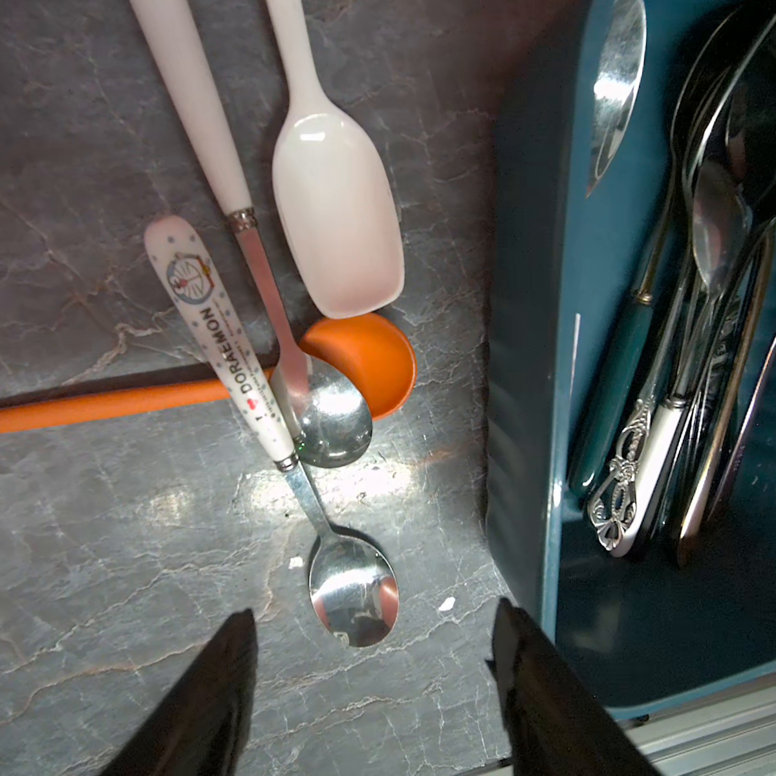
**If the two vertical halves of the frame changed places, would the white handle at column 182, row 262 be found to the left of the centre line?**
no

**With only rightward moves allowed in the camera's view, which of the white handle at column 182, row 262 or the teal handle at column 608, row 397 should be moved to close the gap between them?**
the white handle

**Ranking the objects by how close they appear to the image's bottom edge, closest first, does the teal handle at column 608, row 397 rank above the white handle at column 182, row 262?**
yes

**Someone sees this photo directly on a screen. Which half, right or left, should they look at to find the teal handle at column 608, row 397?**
right

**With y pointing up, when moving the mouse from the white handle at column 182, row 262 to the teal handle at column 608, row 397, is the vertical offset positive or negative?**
negative

